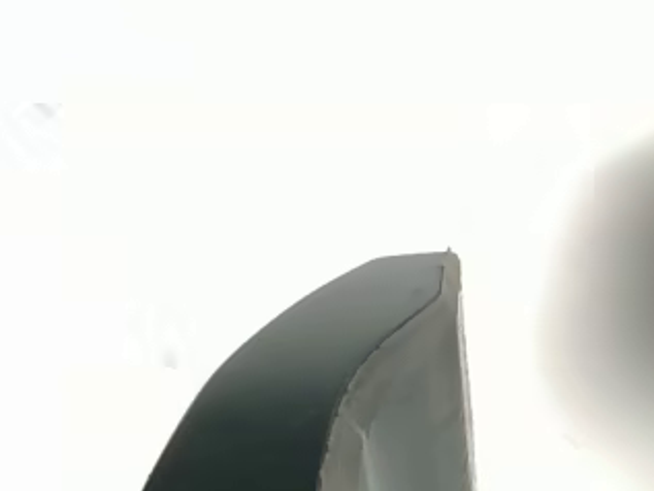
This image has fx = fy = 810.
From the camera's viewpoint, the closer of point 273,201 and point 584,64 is point 584,64.
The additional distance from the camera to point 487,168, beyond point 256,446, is 18.1 centimetres.
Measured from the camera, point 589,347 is 26.7 centimetres away.
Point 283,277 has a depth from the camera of 30.7 centimetres.
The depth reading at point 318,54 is 27.7 centimetres.
